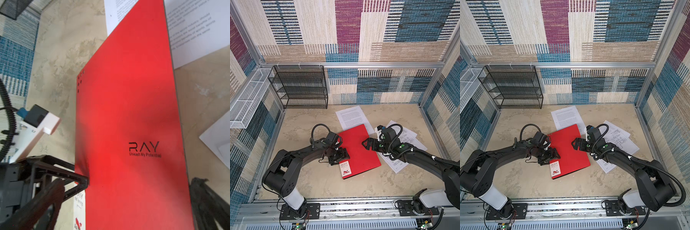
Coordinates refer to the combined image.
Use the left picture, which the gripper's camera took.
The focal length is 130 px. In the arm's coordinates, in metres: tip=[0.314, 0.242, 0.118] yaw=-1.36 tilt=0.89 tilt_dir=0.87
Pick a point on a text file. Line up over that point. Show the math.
Text file: pixel (214, 26)
Spot straight below the gripper: (147, 177)
Gap right in the picture ≈ 0.067 m
Gap up in the picture ≈ 0.165 m
Picture right, in the arm's axes = (cos(yaw), sin(yaw)) = (cos(-1.36), sin(-1.36)) = (0.209, -0.978)
Picture up, in the arm's axes = (-sin(yaw), cos(yaw)) = (0.978, 0.209)
Move = gap right * picture right + gap up * picture up = 0.067 * (0.209, -0.978) + 0.165 * (0.978, 0.209) = (0.175, -0.031) m
Target = tip + move = (0.314, 0.242) + (0.175, -0.031) = (0.489, 0.211) m
Length of the move = sqrt(0.175^2 + (-0.031)^2) = 0.178 m
Lined up before moving (within 0.02 m)? 0.178 >= 0.02, so no
